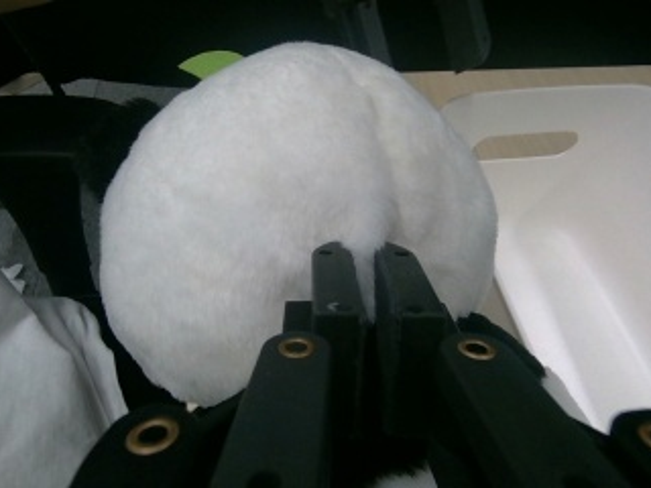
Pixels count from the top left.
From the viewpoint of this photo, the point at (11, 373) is 36.5 cm away.
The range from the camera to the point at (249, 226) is 9.7 cm.
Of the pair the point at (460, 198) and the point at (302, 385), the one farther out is the point at (460, 198).
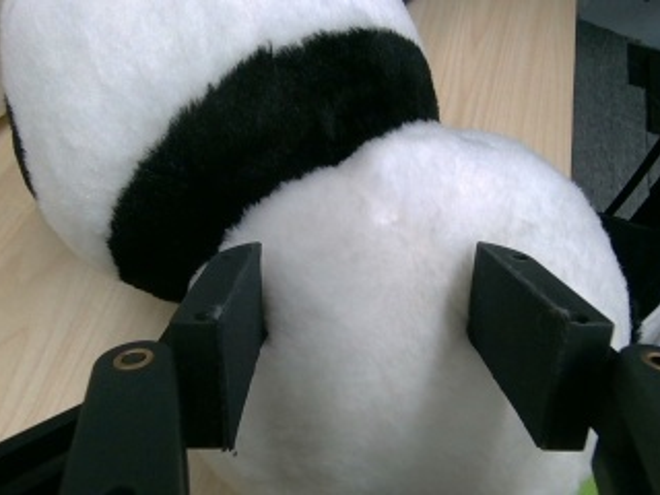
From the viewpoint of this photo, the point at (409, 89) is 11.8 cm away.
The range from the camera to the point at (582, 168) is 112.0 cm.
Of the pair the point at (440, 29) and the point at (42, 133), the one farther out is the point at (440, 29).
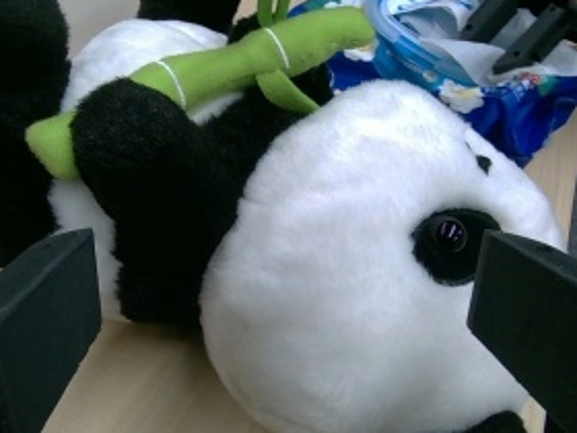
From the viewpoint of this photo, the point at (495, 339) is 9.1 cm away.
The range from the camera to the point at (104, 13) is 24.7 cm.
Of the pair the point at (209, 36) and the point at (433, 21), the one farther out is the point at (433, 21).
